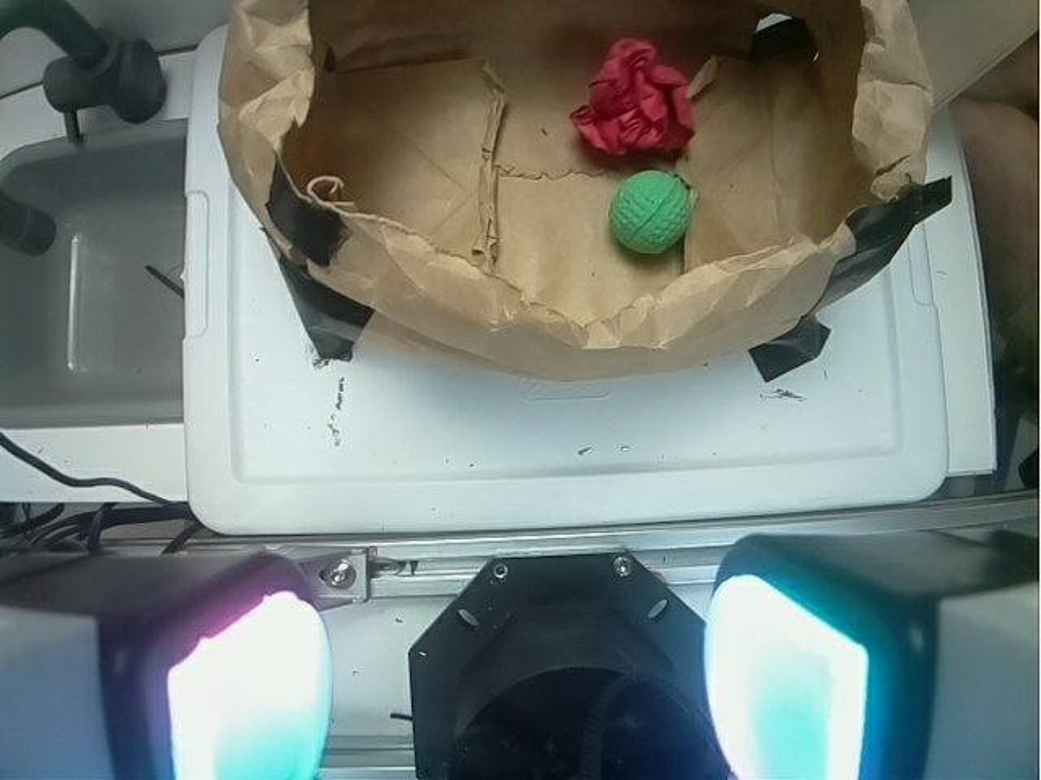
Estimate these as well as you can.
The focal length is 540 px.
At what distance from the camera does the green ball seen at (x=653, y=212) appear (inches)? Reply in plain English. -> Seen from the camera, the green ball seen at (x=653, y=212) lies at a depth of 10.0 in.
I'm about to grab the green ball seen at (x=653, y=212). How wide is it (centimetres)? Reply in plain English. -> The real-world width of the green ball seen at (x=653, y=212) is close to 3.9 cm.
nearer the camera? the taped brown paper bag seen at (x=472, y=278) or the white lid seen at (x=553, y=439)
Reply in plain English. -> Of the taped brown paper bag seen at (x=472, y=278) and the white lid seen at (x=553, y=439), the one in front from the camera's view is the taped brown paper bag.
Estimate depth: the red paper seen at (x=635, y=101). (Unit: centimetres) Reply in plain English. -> The red paper seen at (x=635, y=101) appears at a camera distance of 25.4 cm.
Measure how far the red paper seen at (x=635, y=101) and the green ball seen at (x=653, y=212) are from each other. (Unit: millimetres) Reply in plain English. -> The straight-line distance between the red paper seen at (x=635, y=101) and the green ball seen at (x=653, y=212) is 55 mm.
